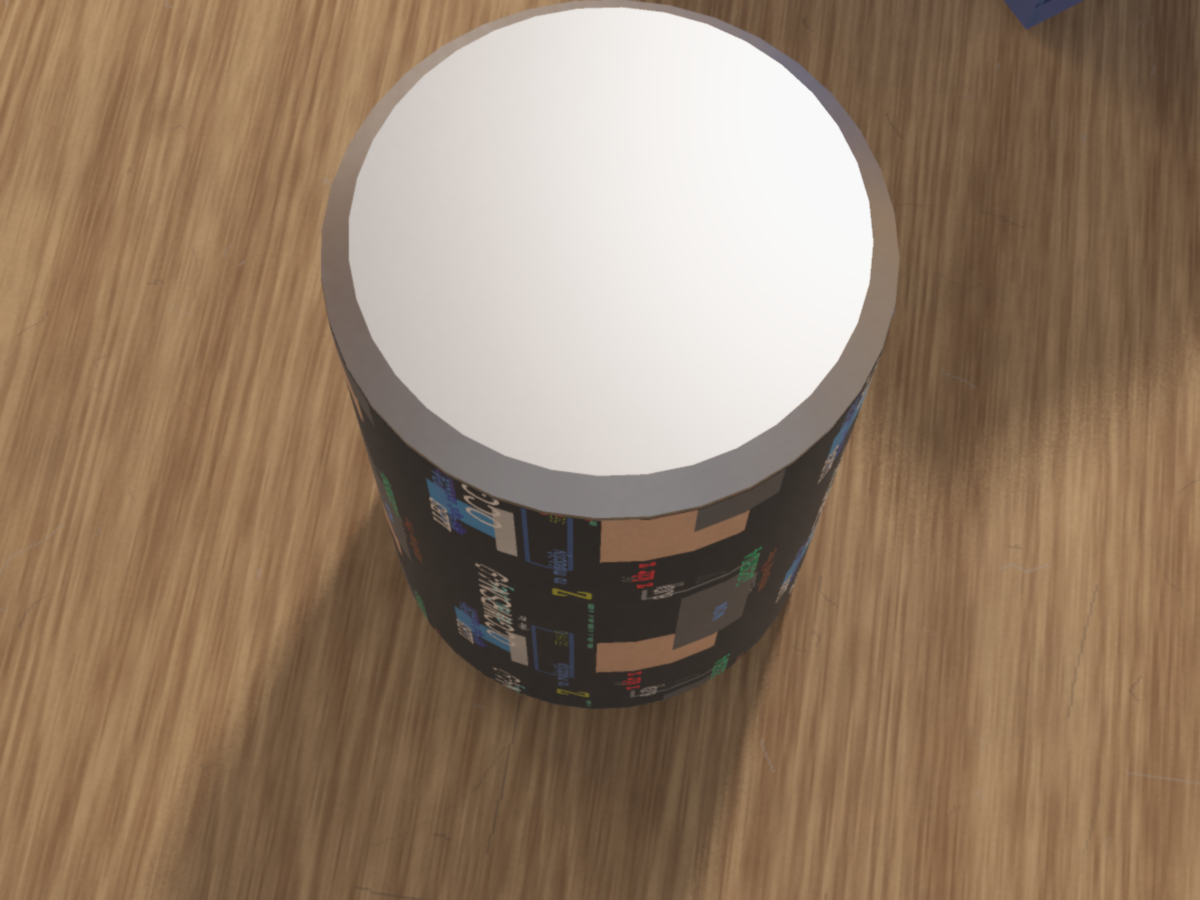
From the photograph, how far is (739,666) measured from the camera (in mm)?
327

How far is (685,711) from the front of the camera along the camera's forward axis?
324mm

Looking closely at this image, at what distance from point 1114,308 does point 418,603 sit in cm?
14.3

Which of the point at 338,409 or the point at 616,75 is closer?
the point at 616,75

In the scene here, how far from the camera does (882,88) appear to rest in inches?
14.55

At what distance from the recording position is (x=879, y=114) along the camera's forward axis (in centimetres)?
36.7

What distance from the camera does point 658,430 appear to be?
0.23m

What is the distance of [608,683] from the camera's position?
303 millimetres

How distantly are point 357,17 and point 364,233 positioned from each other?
0.505 ft

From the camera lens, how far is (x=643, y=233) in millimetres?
234

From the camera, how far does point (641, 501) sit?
0.22m

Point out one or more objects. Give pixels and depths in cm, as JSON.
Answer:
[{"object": "can", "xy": [606, 337], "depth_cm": 22.9}]

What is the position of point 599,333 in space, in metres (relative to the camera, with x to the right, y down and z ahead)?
(0.000, -0.014, 0.229)

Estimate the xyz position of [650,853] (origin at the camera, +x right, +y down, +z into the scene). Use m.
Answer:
(0.009, 0.068, 0.315)

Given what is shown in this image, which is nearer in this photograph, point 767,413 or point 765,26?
point 767,413

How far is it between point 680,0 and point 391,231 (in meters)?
0.16

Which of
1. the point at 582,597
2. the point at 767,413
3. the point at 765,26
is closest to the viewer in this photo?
the point at 767,413

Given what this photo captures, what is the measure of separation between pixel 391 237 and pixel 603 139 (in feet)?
0.10
